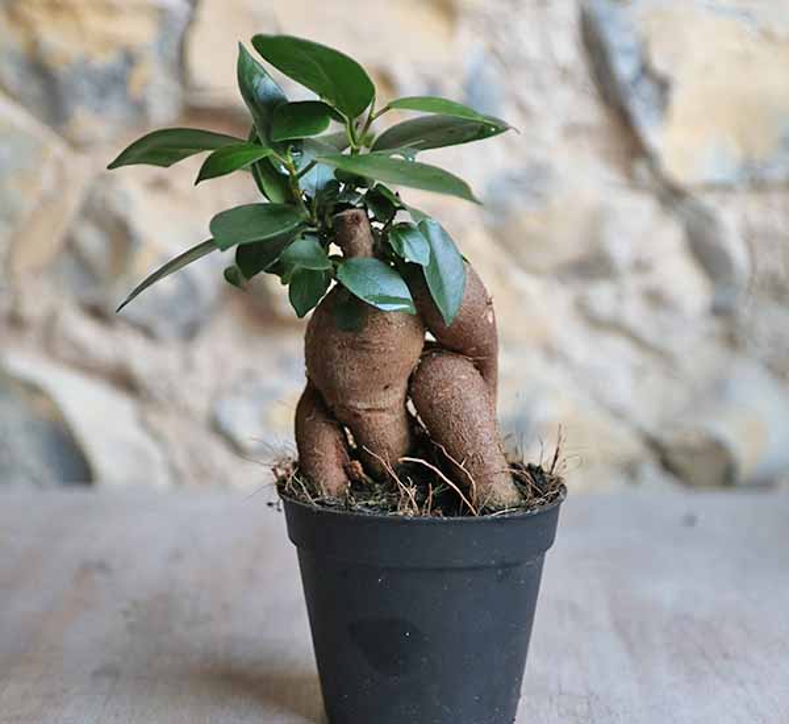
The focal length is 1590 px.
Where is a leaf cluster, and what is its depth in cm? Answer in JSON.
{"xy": [326, 181], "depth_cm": 71.4}
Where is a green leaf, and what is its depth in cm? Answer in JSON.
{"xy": [401, 173], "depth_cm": 64.8}
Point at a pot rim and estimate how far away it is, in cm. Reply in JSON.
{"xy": [425, 517], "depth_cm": 67.7}
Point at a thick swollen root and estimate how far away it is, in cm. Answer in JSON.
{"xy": [366, 362], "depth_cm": 70.5}
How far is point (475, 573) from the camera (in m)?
0.688
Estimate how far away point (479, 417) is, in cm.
71.3
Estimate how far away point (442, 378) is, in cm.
71.8
